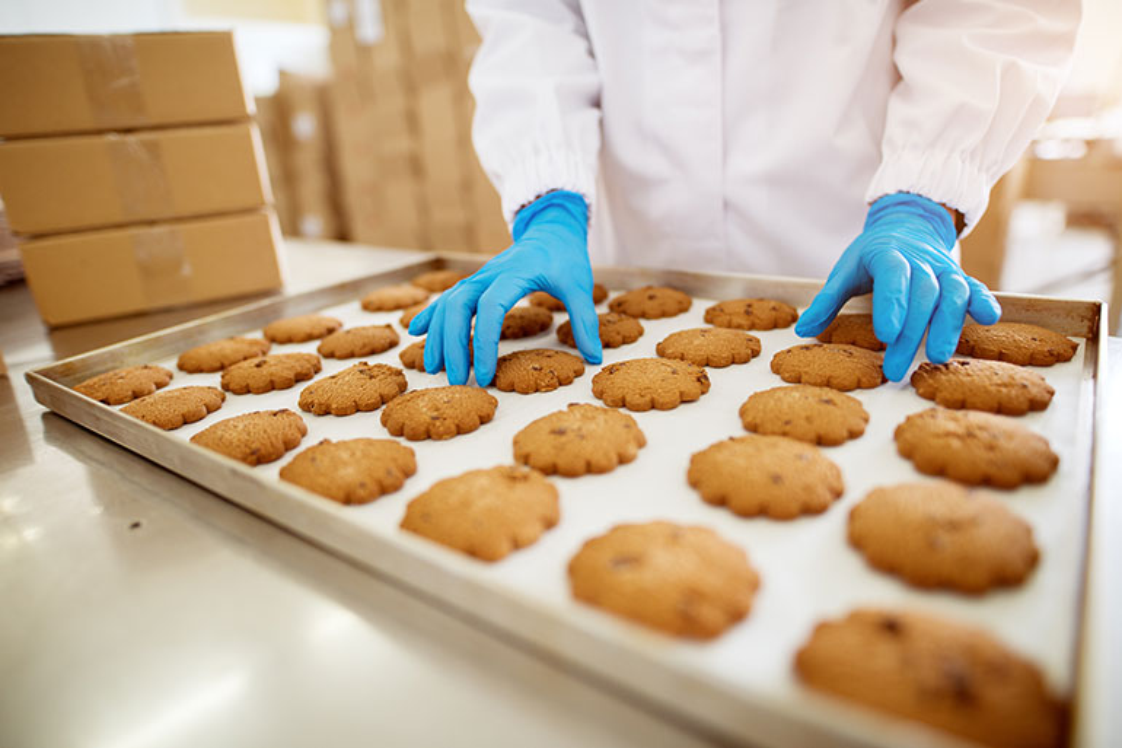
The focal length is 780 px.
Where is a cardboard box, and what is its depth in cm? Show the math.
Pixel: (152, 266)
Endpoints: (29, 283), (277, 248)
Size in pixels = sqrt((277 - 29)^2 + (283 - 248)^2) = 250 px
Physical size ≈ 31.8 cm
Depth = focal length * physical size / size in pixels = 780 * 31.8 / 250 = 99.2 cm
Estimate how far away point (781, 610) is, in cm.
39.9
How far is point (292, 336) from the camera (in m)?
0.823
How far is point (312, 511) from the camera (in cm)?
44.0
